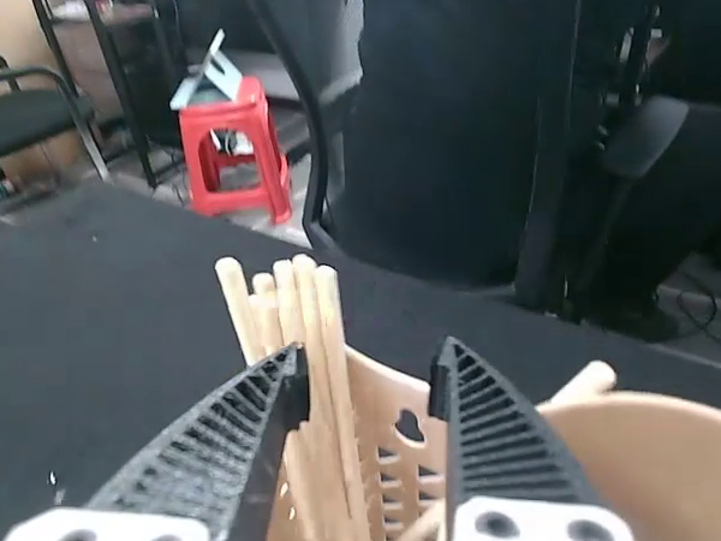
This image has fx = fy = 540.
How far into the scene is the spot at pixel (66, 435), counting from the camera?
340 millimeters
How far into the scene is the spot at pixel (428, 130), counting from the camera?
596 millimeters
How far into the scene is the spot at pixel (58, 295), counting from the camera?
445 millimeters
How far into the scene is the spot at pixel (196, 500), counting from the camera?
81 millimeters
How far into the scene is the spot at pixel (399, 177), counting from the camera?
652 millimeters
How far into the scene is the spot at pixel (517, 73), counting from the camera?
525 millimeters
